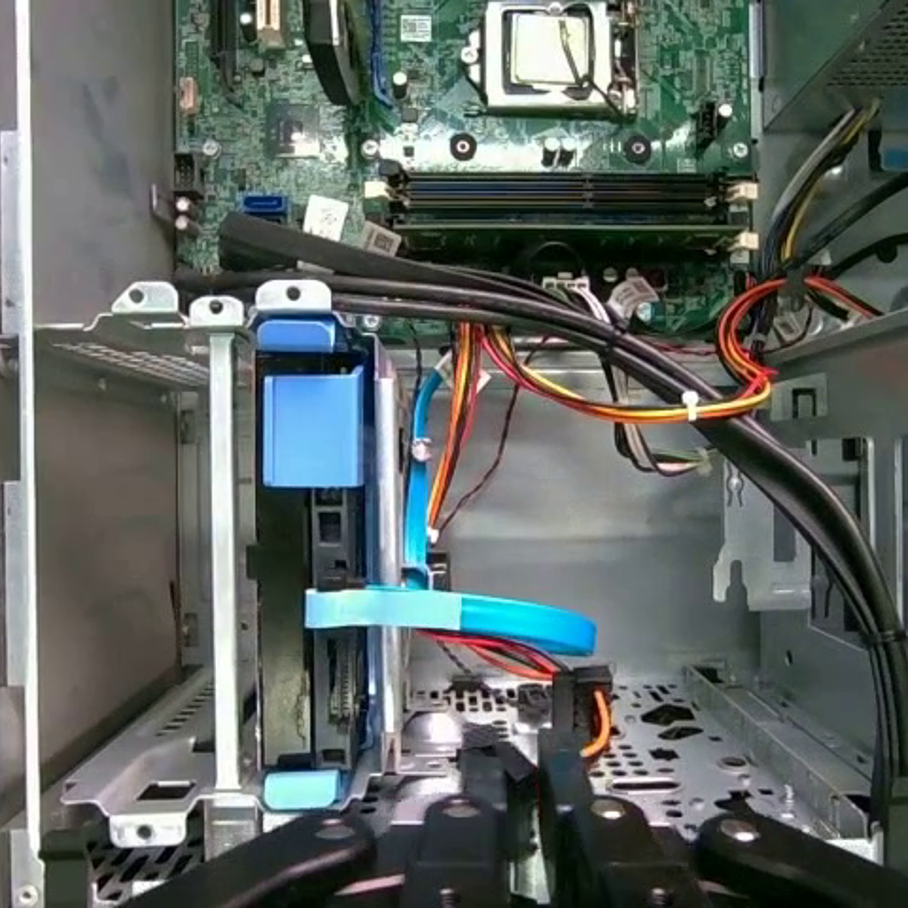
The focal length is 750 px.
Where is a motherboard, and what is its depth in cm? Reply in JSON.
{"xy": [534, 140], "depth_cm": 31.5}
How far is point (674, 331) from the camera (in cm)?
31.6
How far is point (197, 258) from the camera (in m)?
0.310
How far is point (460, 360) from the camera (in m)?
0.254
